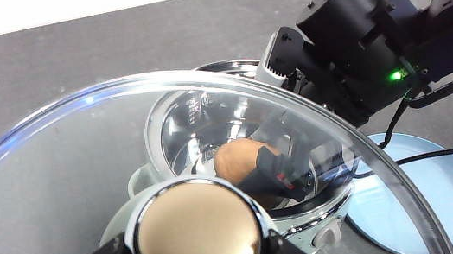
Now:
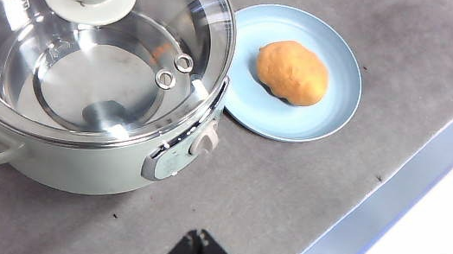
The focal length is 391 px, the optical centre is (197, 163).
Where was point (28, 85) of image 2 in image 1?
[188, 171]
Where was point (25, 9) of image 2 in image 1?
[199, 117]
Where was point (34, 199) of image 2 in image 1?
out of view
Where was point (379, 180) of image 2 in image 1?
out of view
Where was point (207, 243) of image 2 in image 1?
on the gripper
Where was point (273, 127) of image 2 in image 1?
[395, 242]
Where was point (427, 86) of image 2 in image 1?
out of view
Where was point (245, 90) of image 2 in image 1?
[368, 203]
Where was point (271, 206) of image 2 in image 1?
out of view
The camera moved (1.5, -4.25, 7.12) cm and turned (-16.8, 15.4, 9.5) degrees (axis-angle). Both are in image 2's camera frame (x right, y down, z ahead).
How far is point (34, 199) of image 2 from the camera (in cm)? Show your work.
Same point in image 1: out of view, so can't triangulate
Depth ≈ 40.8 cm
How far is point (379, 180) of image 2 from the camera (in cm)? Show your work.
Same point in image 1: out of view, so can't triangulate
Depth ≈ 47.4 cm
